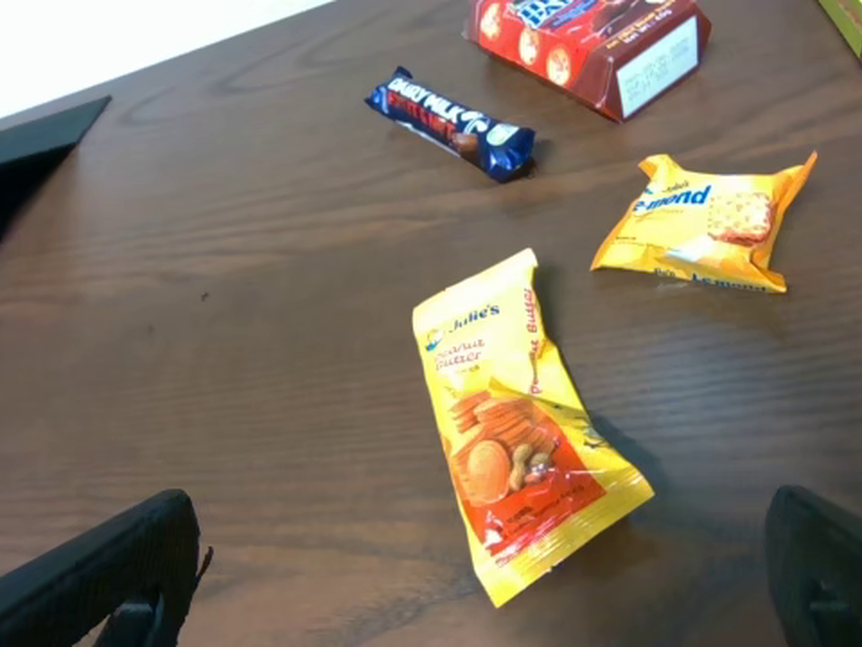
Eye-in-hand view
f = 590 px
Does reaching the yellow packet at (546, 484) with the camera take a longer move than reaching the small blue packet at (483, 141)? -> no
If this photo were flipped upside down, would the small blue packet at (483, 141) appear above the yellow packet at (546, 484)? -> no
